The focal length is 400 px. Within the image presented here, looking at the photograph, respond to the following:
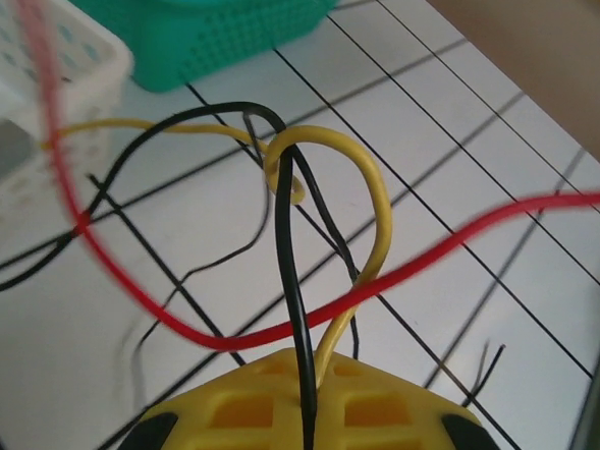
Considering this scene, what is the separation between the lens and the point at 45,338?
7.40 inches

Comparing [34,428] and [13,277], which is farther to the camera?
[13,277]

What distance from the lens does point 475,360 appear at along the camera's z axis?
27.3cm

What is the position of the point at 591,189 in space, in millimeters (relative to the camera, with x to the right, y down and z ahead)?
(327, -39, 447)

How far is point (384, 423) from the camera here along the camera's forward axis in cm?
7.2

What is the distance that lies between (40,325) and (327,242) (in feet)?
0.559

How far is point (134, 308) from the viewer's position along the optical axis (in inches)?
8.25

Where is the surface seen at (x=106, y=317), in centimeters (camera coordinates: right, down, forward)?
(-9.8, 4.7, 20.2)

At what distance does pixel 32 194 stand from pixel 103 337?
0.078 meters

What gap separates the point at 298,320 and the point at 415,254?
0.812 feet

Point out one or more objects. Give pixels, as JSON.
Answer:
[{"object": "yellow cable", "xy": [378, 195]}, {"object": "black cable", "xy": [289, 284]}]

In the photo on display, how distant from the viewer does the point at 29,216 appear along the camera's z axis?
208mm

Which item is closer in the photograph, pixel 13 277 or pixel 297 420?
pixel 297 420

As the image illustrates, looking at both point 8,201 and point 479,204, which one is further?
point 479,204

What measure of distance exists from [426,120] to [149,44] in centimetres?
26.4

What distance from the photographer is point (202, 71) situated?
292mm

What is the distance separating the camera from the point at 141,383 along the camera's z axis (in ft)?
0.635

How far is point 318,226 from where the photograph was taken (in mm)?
280
